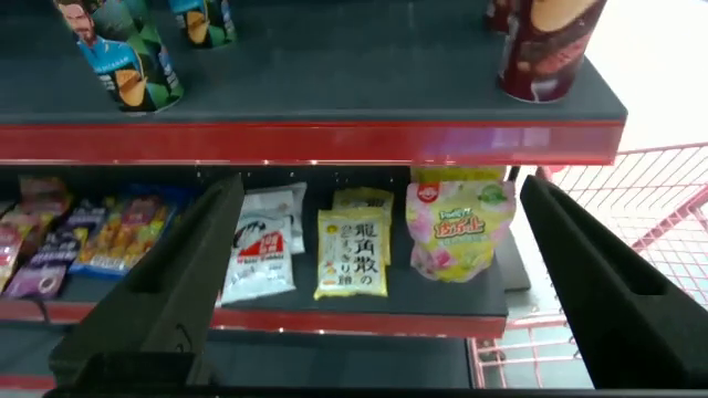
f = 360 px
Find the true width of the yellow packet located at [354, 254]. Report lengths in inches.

4.8

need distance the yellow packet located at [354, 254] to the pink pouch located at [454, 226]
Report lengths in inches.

8.0

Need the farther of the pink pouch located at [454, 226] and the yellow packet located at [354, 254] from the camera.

yellow packet

